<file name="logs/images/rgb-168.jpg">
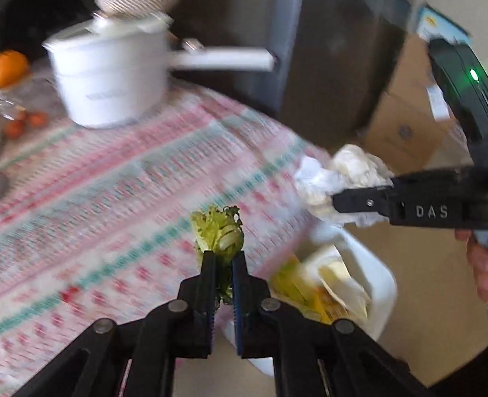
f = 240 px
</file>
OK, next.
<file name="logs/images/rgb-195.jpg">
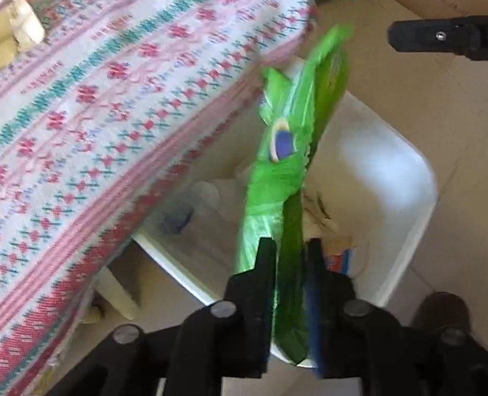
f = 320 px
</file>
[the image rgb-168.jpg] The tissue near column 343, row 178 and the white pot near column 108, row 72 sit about 344 millimetres from each other.
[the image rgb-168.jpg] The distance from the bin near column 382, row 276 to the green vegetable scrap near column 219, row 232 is 317 millimetres.
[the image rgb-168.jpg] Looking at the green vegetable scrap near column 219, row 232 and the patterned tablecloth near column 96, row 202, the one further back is the patterned tablecloth.
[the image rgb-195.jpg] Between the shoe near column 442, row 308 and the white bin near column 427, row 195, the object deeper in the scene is the shoe.
